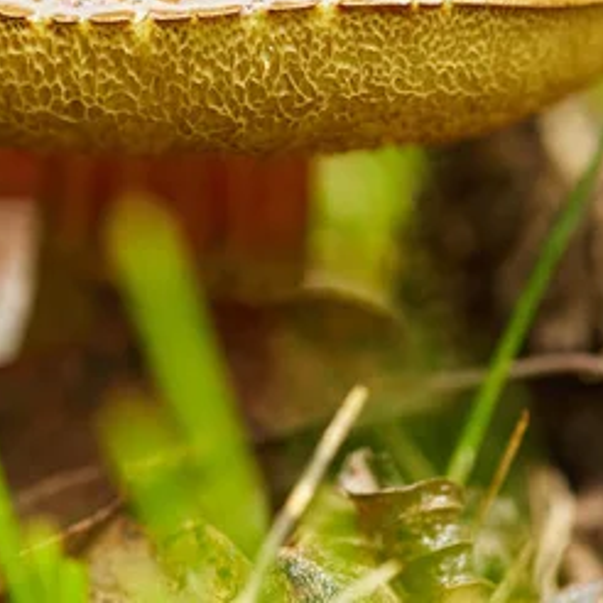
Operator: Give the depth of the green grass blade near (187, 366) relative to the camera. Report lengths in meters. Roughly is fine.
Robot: 0.12 m
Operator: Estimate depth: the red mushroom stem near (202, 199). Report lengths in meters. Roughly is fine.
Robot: 0.14 m
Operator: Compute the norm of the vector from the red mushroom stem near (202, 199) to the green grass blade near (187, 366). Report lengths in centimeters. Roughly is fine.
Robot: 2 cm
